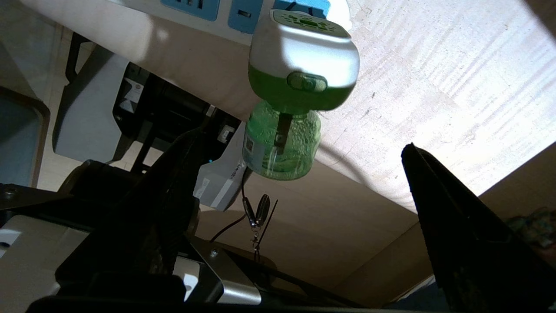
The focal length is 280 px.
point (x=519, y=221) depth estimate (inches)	68.6
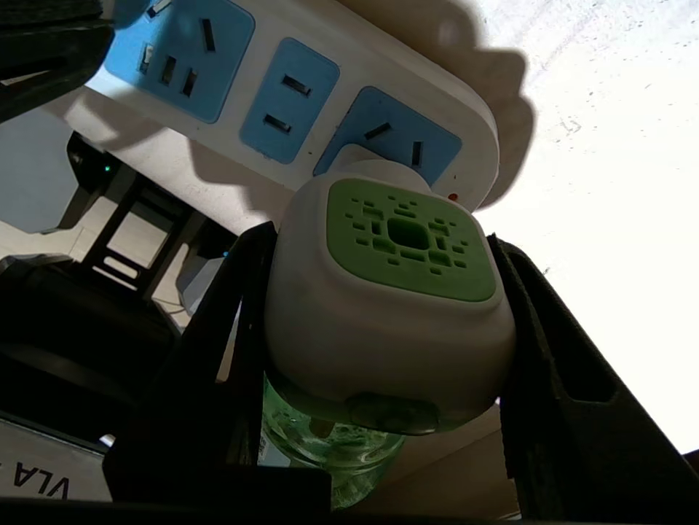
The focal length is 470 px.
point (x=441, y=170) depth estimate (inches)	6.0
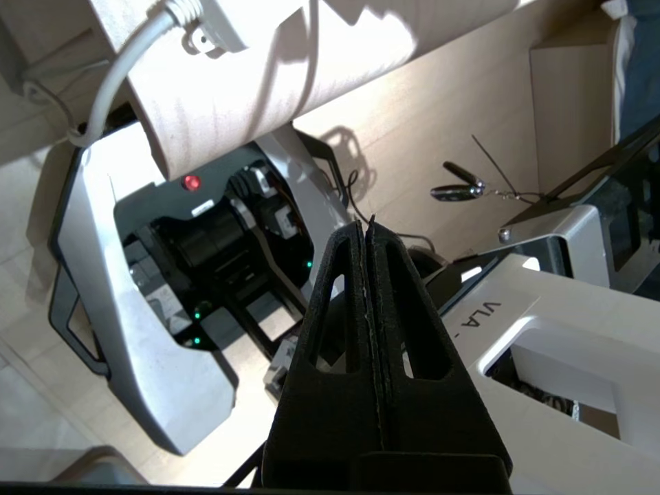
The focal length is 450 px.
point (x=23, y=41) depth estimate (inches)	29.5
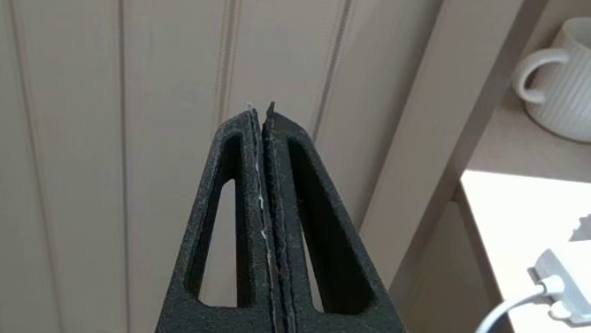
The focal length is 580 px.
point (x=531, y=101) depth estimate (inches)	25.2
